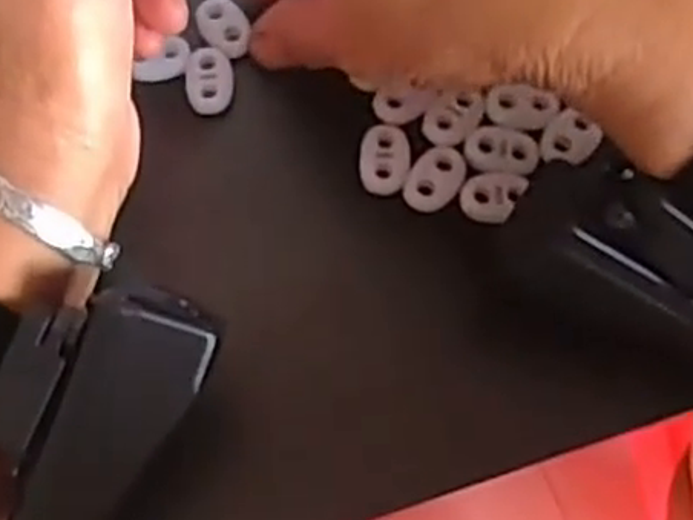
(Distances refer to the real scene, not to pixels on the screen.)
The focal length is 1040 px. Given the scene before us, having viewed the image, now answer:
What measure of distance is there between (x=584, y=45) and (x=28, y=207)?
0.443 ft

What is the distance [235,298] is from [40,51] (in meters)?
0.113

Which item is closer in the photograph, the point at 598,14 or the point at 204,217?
the point at 598,14

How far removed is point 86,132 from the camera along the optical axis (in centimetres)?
25.1

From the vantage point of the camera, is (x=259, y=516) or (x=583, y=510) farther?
(x=583, y=510)

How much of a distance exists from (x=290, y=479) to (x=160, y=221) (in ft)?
0.291

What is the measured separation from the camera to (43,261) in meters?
0.248

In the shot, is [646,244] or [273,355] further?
[273,355]

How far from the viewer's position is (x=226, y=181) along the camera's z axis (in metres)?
0.329

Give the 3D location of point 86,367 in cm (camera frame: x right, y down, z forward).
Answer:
(-6.0, 2.5, 23.8)

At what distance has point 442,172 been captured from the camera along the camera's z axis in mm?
324

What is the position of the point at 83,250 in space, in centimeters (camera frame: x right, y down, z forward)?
(-6.6, -0.2, 25.6)

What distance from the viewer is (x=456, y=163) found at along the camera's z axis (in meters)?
0.325

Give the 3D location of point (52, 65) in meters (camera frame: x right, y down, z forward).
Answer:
(-0.069, -0.046, 0.239)

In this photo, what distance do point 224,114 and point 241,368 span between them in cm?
8.1

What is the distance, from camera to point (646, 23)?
237 mm

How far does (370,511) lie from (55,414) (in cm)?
11.4

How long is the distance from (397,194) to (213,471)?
10.2cm

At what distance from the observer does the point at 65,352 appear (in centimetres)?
23.6

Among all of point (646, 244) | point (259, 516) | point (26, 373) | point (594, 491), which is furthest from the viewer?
point (594, 491)

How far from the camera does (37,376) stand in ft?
0.771

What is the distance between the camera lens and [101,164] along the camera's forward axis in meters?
0.258

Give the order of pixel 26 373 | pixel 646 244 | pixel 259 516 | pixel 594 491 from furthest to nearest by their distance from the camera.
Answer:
pixel 594 491 > pixel 259 516 > pixel 646 244 > pixel 26 373
